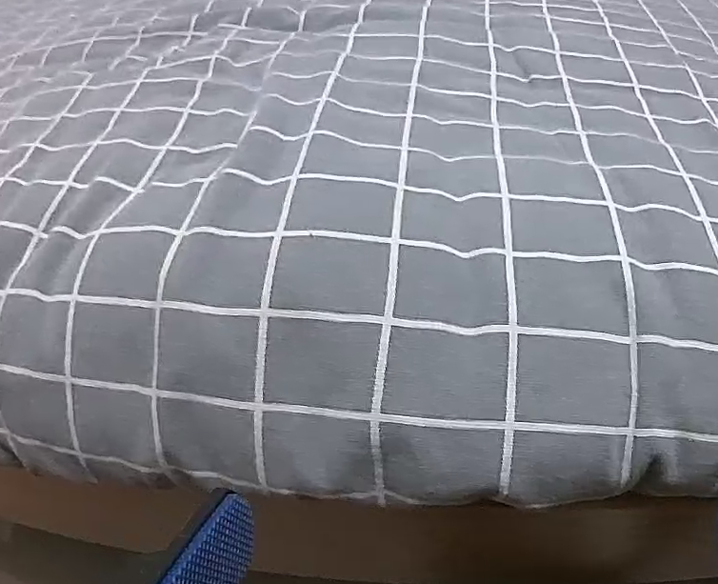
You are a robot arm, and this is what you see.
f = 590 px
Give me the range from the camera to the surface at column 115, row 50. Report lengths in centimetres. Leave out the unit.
44.0
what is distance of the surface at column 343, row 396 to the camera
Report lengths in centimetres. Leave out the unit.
22.0
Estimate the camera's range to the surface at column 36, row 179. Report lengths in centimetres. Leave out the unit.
30.5
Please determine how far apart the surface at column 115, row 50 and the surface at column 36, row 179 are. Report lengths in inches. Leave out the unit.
7.6
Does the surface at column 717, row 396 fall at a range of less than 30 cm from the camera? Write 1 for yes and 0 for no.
1
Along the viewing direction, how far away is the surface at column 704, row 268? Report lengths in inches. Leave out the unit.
8.7
